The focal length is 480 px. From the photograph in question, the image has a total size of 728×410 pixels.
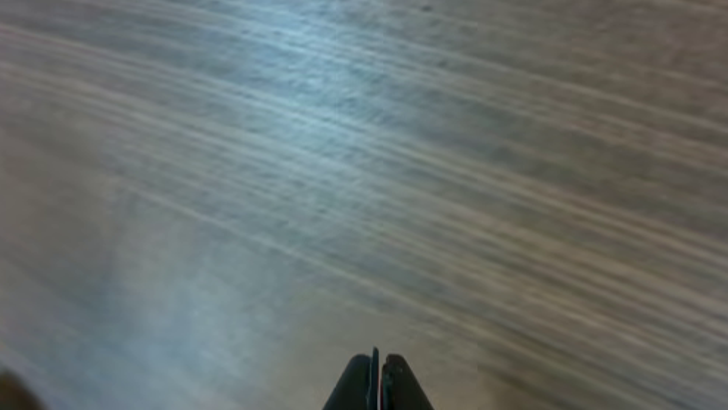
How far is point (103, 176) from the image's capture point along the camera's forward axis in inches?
6.84

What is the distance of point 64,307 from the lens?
0.613 feet

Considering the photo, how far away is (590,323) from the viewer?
0.380 feet

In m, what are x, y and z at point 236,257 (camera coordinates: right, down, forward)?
(-0.041, 0.017, 0.155)

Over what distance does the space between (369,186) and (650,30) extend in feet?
0.258

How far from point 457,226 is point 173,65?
107mm

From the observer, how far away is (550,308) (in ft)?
0.392

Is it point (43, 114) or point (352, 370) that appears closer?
point (352, 370)

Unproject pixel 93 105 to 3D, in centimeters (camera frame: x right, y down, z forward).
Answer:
(-9.7, -3.6, 17.3)

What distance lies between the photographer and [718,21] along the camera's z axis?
0.333ft

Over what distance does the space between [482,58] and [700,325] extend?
82 millimetres

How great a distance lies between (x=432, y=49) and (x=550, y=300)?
0.235ft

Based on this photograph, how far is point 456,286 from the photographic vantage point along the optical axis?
0.420 ft

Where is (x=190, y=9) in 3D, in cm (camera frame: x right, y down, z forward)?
(-5.6, -6.3, 15.5)

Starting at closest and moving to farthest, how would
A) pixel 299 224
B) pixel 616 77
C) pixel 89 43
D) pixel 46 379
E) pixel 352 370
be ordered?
pixel 352 370
pixel 616 77
pixel 299 224
pixel 89 43
pixel 46 379

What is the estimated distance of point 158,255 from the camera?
0.167 m

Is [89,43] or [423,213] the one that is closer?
[423,213]

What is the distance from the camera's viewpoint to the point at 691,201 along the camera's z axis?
0.106 meters

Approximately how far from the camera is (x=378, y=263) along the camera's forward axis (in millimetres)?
136

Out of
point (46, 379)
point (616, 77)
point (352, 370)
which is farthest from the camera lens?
point (46, 379)

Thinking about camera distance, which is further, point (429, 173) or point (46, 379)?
point (46, 379)

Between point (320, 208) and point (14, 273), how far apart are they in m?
0.142

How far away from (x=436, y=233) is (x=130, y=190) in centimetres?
11.0
